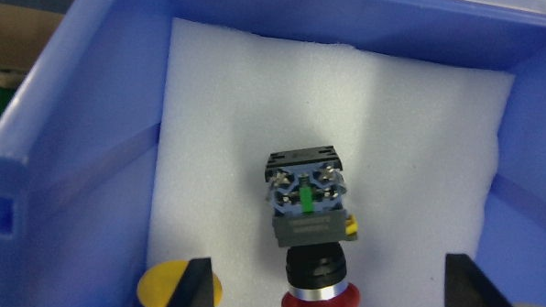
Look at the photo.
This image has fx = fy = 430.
How far must I translate sideways so my jaws align with the red button at <311, 247>?
left 0.5 centimeters
Robot, how far are your fingertips from the foam at <385, 134>?
7.9 centimeters
What forward distance along the tool axis separates the fingertips from the red button at <311, 247>?
3.0 centimeters
What translation, sideways and vertical only, points the jaws at the yellow button at <163, 283>?
left 7.2 centimeters, down 2.1 centimeters
How far does the arm still need to advance before the fingertips are even with the yellow button at <163, 283>?
3.0 centimeters
